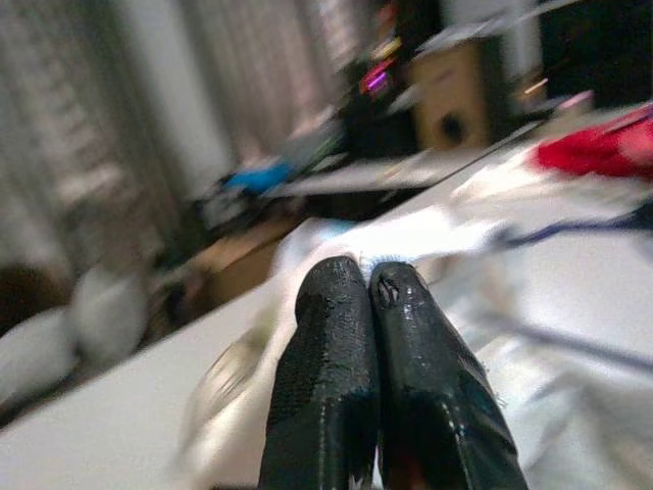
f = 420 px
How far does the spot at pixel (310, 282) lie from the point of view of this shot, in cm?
I'd say 8.1 cm.
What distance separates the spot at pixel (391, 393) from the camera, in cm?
Around 6.2 cm.
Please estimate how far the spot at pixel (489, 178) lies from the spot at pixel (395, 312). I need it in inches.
About 33.5 in, straight-line.
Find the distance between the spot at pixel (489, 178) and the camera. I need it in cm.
Estimated at 84.9 cm.
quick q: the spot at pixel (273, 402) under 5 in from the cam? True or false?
True.
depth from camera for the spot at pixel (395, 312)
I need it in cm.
7.2 cm, roughly.
